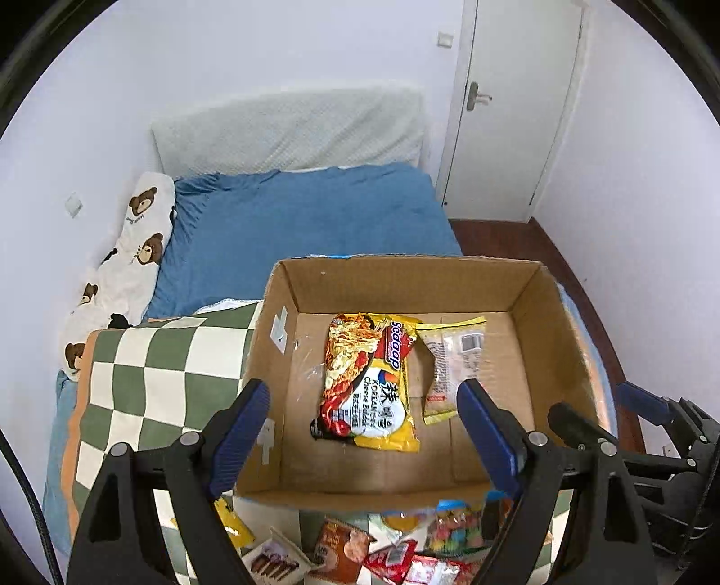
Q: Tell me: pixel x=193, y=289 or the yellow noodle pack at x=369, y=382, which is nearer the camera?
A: yellow noodle pack at x=369, y=382
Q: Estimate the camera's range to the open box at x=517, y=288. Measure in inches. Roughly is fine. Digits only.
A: 13
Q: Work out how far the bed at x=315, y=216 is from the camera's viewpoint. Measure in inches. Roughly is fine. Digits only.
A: 42
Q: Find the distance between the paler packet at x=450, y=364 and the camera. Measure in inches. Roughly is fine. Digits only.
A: 12
